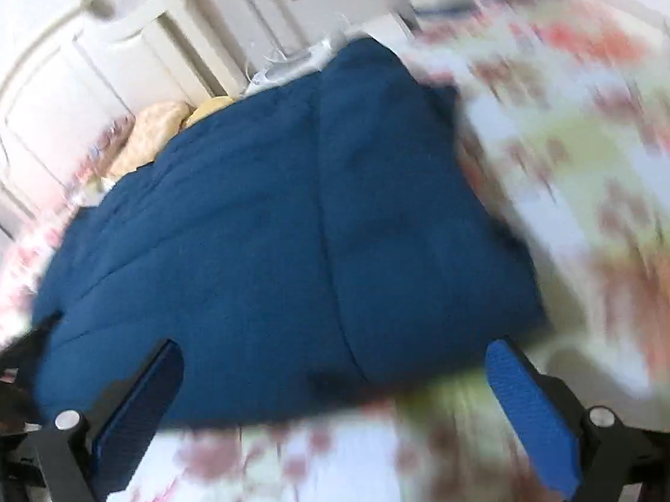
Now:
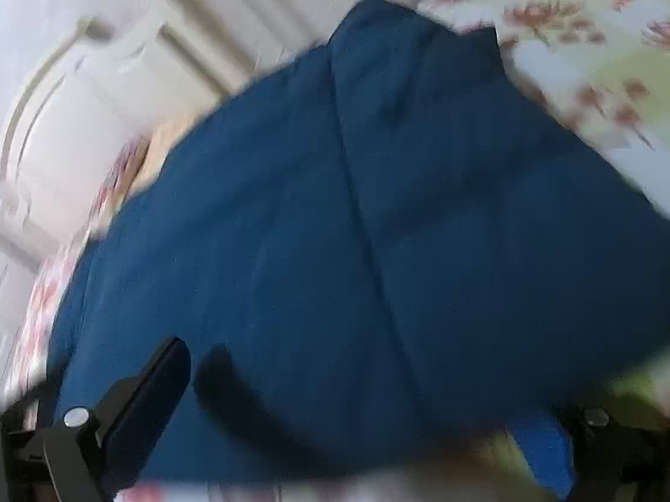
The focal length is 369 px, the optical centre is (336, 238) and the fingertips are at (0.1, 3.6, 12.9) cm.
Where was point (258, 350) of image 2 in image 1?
[236, 331]
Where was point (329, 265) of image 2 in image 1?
[294, 266]
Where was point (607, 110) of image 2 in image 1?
[529, 167]
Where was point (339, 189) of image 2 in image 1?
[306, 214]
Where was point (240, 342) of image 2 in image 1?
[221, 324]
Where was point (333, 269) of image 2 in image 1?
[296, 269]
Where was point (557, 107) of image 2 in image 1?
[488, 157]
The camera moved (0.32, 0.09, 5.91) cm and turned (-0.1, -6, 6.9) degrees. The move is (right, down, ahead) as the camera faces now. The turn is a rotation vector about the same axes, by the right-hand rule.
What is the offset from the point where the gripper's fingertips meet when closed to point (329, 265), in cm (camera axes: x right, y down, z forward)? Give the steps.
Match in image 1: (294, 266)
Lens distortion: small
Corrected for the turn = (294, 266) rotated by (0.1, 6, -6.9) degrees = (336, 268)
Disparity in x = 336 − 329 = 7 px, too small to triangulate
Estimated depth ≈ 11.7 cm
Right of the camera = (x − centre x) × depth / focal length = (329 − 336) × 11.7 / 369 = -0.2 cm
Down from the camera = (y − centre y) × depth / focal length = (265 − 238) × 11.7 / 369 = 0.9 cm
Offset = (right, down, depth) − fingertips = (-0.2, 0.9, 11.7) − (0.1, 3.6, 12.9) = (-0.3, -2.7, -1.2) cm
Between the fingers? no
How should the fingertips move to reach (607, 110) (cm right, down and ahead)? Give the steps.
Match in image 1: (529, 167)
Lens distortion: too large to triangulate
Estimated depth ≈ 13.5 cm
Right of the camera ≈ 13.2 cm
Down from the camera ≈ -6.2 cm
Offset = (right, down, depth) − fingertips = (13.2, -6.2, 13.5) − (0.1, 3.6, 12.9) = (13.1, -9.8, 0.6) cm
Between the fingers? no
